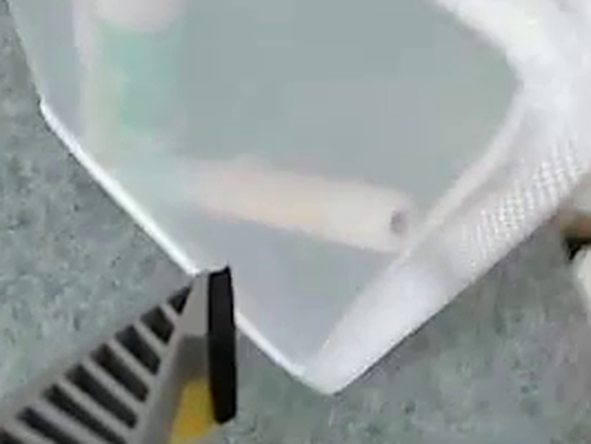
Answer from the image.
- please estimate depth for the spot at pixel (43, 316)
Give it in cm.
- 30.2 cm
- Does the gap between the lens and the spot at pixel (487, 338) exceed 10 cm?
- yes
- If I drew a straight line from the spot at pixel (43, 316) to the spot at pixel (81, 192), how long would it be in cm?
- 3.9 cm
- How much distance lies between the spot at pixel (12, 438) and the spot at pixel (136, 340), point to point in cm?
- 2.1 cm
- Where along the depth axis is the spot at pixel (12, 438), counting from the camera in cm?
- 10.0 cm
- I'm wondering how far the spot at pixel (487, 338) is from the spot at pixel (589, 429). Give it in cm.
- 3.9 cm
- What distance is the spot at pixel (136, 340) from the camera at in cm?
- 11.7 cm
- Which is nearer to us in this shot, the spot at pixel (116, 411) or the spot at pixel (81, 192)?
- the spot at pixel (116, 411)
